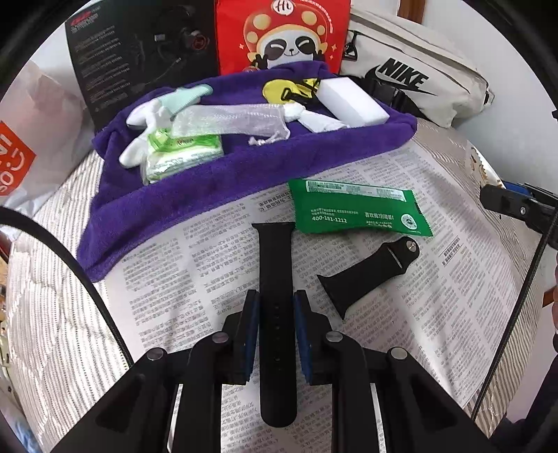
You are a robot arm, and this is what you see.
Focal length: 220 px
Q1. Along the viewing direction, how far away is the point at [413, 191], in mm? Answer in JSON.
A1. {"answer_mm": 182}

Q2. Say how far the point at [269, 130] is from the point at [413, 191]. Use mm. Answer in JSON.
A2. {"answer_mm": 153}

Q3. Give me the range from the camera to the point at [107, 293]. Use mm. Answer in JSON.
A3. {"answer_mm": 124}

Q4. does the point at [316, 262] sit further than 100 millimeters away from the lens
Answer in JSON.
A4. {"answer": true}

